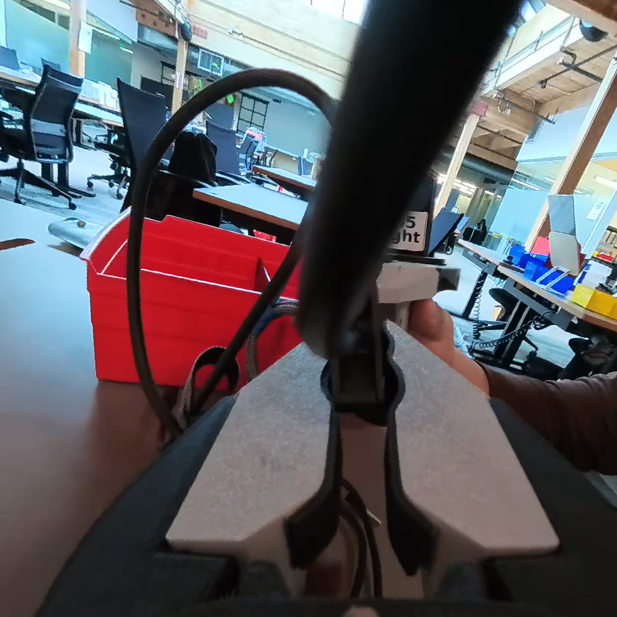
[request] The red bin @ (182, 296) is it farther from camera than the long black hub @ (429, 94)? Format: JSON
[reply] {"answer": true}
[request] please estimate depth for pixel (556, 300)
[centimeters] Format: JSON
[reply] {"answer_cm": 196.0}
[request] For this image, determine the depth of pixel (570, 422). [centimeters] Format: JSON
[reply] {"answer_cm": 38.2}
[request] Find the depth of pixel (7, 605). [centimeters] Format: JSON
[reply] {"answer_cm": 17.4}
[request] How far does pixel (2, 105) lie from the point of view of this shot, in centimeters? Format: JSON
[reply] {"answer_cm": 372.5}
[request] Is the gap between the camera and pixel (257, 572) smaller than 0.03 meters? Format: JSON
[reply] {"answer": false}
